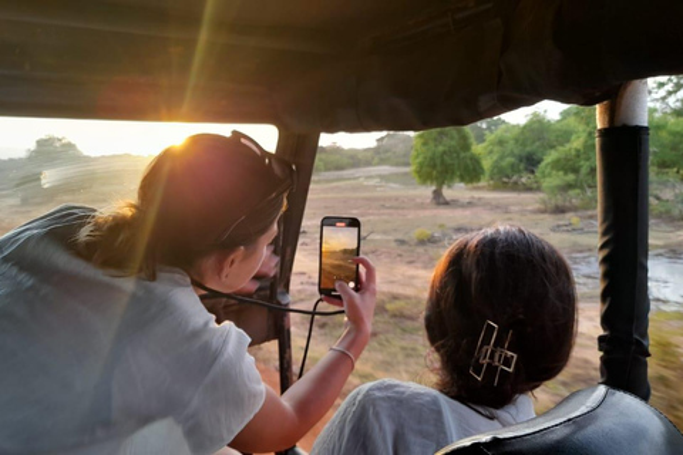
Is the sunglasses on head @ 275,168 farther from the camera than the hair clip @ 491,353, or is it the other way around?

The sunglasses on head.

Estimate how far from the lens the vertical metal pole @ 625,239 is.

Roughly 124.8cm.

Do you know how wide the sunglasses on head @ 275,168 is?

Roughly 14.7cm.

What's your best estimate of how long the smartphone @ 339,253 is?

Roughly 15.2cm.

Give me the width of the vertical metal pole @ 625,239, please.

Roughly 7.0cm.

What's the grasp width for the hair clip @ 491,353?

Roughly 5.0cm.

